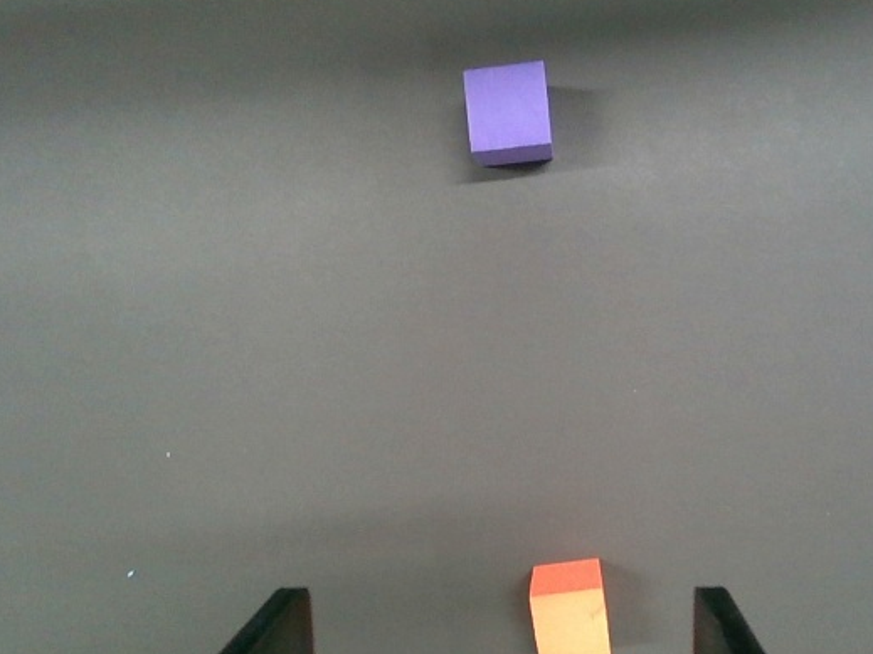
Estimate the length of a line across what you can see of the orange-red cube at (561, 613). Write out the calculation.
Actual size ≈ 6.4 cm
Edges: (530, 617), (606, 608)
Size in the image = √((606 − 530)² + (617 − 608)²) = 77 px
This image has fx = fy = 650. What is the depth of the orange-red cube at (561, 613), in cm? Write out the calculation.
Depth = focal length × actual size ÷ size in the image = 650 × 6.4 ÷ 77 = 54.0 cm
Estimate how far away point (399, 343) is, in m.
0.572
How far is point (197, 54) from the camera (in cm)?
54.8
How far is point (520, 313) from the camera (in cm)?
56.3
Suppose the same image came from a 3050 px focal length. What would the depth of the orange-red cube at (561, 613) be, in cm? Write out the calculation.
Depth = focal length × actual size ÷ size in the image = 3050 × 6.4 ÷ 77 = 253.5 cm
